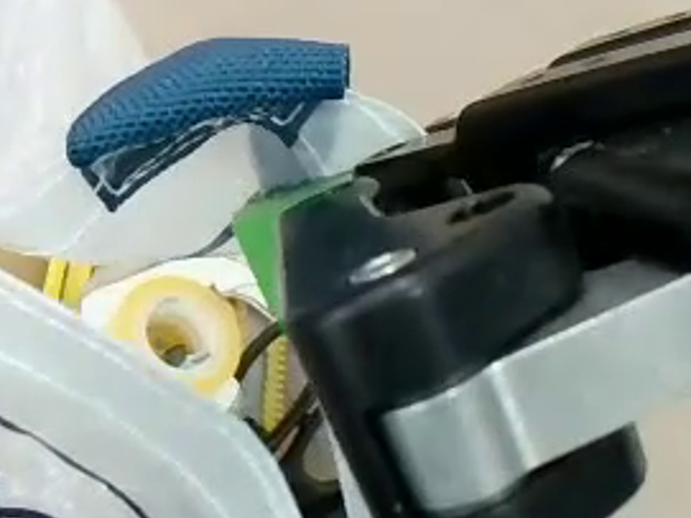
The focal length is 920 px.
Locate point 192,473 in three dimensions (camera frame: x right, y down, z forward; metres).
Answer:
(-0.021, 0.029, 0.122)

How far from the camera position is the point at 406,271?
0.07m

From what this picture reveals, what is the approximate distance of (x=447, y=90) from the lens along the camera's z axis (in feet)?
1.45

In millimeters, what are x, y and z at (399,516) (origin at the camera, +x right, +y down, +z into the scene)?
(4, 21, 74)

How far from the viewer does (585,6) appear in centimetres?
48.3

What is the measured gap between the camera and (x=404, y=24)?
44.2 centimetres

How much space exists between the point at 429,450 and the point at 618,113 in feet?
0.15

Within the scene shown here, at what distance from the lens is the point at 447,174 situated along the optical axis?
113 millimetres

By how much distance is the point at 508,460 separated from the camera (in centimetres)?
7.2

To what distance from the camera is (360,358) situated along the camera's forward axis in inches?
2.80

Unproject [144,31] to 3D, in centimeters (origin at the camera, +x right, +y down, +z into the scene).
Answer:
(-8.9, -10.2, 39.8)

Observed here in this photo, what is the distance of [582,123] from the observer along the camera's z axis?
9.9 centimetres

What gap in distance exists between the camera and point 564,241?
76 millimetres
